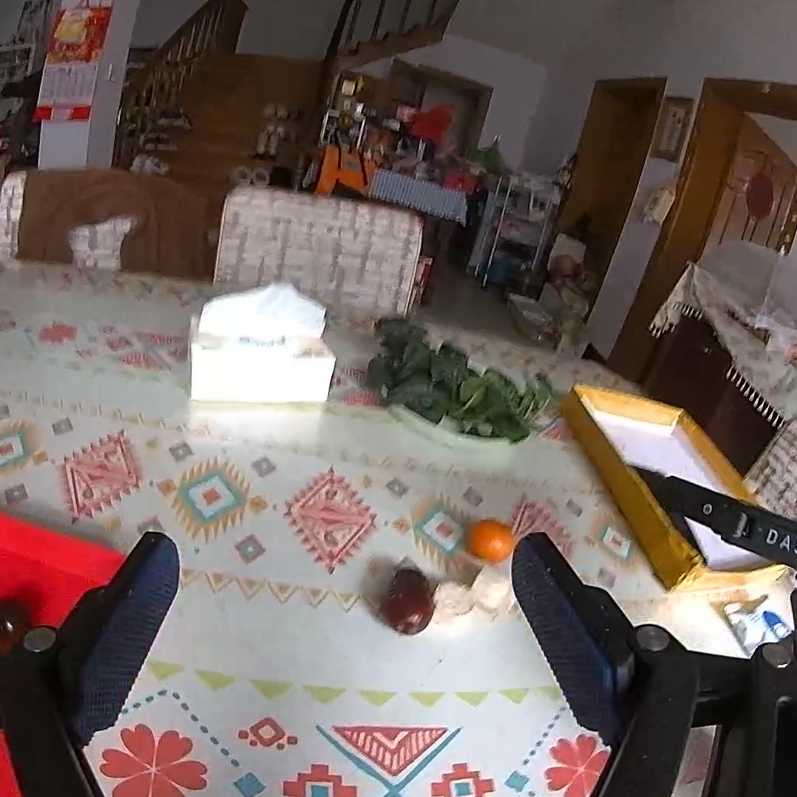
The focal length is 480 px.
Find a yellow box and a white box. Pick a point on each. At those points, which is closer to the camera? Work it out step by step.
Yellow box: pixel (676, 561), depth ≈ 34.3 cm
White box: pixel (293, 370), depth ≈ 45.6 cm
Compare the depths: 34.3 < 45.6
Closer to the camera: yellow box
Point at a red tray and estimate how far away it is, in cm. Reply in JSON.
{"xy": [50, 564], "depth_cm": 25.4}
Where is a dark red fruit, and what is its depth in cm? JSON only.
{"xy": [407, 607], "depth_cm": 27.4}
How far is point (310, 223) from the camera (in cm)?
90.1
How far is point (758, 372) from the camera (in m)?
1.135
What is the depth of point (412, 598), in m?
0.278
